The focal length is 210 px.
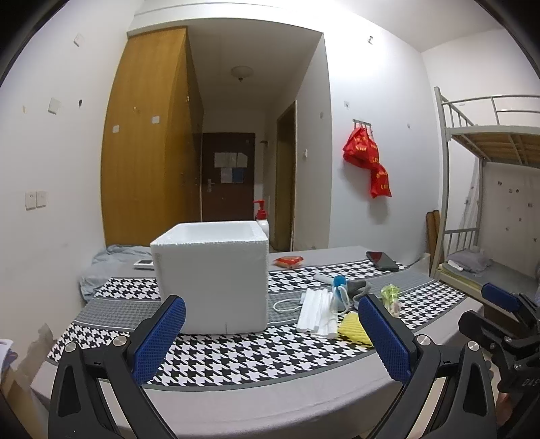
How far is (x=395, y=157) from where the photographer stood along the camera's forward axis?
164.3 cm

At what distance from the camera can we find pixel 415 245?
195.2 centimetres

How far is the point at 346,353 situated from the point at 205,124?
168.51 inches

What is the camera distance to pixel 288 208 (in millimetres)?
3076

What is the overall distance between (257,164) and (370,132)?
9.013ft

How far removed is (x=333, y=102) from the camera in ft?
4.598

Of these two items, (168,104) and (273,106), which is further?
(273,106)

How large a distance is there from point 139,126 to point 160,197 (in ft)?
2.016

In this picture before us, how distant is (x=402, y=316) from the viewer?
340 mm

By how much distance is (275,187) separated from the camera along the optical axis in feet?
10.138

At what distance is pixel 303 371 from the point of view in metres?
0.241

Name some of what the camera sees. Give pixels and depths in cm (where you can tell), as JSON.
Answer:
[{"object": "yellow foam net sleeve", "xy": [353, 329]}, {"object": "bunk bed", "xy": [480, 202]}, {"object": "white foam box", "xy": [213, 280], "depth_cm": 29.0}]

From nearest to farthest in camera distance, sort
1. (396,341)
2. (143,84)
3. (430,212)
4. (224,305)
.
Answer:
(396,341) → (224,305) → (143,84) → (430,212)

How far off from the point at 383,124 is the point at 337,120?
1.758 feet

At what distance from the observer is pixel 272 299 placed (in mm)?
439

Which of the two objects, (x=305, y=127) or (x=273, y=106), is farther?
(x=273, y=106)

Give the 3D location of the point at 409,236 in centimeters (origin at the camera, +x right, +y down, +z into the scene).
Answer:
(149.7, 2.1, 189.6)

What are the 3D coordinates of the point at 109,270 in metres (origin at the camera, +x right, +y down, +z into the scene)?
(-1.052, 0.229, 1.030)
